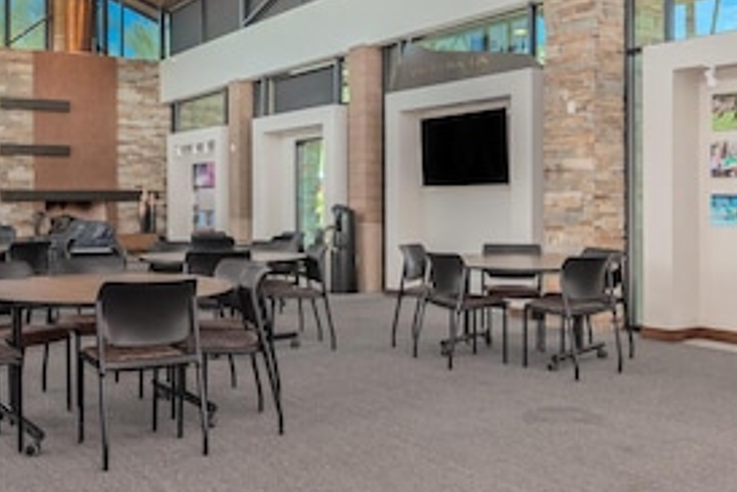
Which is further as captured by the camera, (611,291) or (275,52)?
(275,52)

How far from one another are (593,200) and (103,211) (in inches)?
399

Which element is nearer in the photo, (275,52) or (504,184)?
(504,184)

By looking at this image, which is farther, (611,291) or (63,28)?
(63,28)

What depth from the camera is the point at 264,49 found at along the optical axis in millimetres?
13064

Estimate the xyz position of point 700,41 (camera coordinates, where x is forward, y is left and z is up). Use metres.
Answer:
(7.41, -2.73, 1.72)

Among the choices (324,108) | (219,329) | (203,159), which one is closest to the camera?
(219,329)

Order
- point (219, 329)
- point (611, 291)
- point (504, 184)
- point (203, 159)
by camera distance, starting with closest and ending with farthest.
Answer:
point (219, 329) < point (611, 291) < point (504, 184) < point (203, 159)

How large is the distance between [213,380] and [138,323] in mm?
1788

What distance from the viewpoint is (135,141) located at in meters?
15.8

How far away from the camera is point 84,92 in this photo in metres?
15.2

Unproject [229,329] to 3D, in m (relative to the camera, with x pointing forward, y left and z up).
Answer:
(4.97, 0.81, -0.48)

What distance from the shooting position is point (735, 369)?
646 centimetres

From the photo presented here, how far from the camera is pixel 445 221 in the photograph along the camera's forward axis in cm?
1063

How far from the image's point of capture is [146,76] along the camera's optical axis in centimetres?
1596

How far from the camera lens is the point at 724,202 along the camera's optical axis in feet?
25.2

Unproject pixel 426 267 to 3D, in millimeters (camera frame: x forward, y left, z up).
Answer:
(7054, -440, -162)

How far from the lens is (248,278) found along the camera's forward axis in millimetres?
5018

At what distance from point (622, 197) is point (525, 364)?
8.30ft

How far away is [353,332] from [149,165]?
9338mm

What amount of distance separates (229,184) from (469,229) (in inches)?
213

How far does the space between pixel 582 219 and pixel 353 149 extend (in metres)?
3.83

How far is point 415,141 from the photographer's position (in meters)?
10.8
